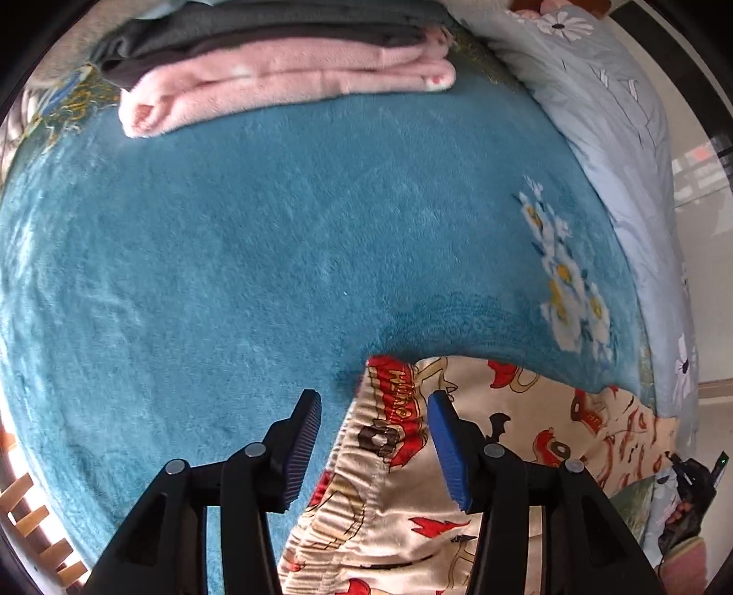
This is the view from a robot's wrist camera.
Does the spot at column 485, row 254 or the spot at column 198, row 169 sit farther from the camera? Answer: The spot at column 485, row 254
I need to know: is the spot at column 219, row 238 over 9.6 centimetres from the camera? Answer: Yep
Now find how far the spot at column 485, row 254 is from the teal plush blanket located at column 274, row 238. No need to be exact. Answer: 15 centimetres
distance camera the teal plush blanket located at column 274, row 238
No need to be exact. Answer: 15 centimetres
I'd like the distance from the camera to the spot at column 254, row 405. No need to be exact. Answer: 13 centimetres
